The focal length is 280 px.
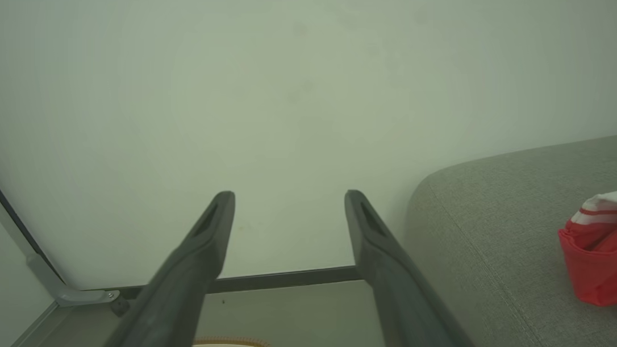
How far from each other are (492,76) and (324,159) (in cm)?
32.8

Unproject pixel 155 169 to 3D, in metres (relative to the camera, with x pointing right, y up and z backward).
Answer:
(-0.344, 0.009, -0.613)

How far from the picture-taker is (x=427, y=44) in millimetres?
474

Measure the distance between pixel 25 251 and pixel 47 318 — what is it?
0.650 ft

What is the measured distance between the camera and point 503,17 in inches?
17.62

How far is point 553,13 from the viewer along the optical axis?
17.17 inches

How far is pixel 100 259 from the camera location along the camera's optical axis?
73.9cm

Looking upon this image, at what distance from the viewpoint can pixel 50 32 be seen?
512mm

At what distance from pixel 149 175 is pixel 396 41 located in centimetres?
57.5

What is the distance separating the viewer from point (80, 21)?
0.501 metres

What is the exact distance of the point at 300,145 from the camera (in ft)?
1.857

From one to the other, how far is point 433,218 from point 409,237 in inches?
4.26

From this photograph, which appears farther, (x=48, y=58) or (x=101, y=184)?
(x=101, y=184)

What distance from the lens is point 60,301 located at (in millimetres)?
728

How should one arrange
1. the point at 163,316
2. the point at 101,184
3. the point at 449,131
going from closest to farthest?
1. the point at 163,316
2. the point at 449,131
3. the point at 101,184

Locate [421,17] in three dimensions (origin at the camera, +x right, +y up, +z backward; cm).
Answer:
(18.4, 25.2, -46.0)

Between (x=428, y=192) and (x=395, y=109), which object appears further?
(x=395, y=109)

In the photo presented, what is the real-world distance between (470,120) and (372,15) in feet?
0.841

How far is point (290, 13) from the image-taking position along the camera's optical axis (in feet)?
1.559

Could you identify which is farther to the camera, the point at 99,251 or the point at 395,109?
the point at 99,251

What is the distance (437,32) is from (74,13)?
648 mm

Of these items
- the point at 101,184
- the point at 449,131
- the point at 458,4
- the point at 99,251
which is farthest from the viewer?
the point at 99,251

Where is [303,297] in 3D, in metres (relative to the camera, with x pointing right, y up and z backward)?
(-0.011, -0.315, -0.684)
